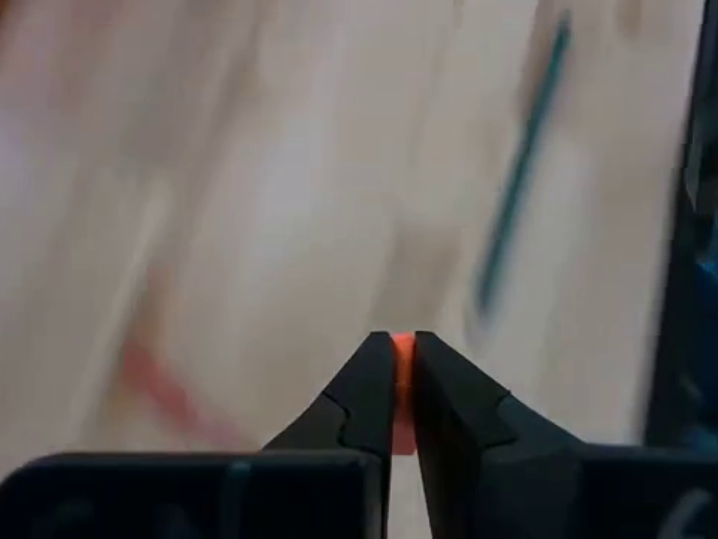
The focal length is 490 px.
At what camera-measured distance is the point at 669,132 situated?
0.838 ft

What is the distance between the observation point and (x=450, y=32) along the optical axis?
9.56 inches

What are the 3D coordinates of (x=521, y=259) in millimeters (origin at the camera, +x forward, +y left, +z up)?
(227, -76, 5)

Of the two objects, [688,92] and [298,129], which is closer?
[298,129]

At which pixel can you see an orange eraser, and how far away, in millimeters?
(404, 360), 91 millimeters

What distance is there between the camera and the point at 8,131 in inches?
7.78

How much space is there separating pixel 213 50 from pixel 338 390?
0.645 feet

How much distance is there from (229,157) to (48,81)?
8.1 centimetres

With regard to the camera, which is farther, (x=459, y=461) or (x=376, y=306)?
(x=376, y=306)

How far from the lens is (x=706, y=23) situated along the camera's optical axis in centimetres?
27.3

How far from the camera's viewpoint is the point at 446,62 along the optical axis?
239 mm

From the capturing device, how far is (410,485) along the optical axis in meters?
0.200

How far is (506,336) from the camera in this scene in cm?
21.9

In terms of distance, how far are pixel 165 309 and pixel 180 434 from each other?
1.97 inches

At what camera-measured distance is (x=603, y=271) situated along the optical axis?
23.4 centimetres

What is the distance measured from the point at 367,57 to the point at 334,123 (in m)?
0.039

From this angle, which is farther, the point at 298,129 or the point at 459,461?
the point at 298,129

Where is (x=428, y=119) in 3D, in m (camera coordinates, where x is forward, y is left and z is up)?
(0.232, -0.033, 0.072)
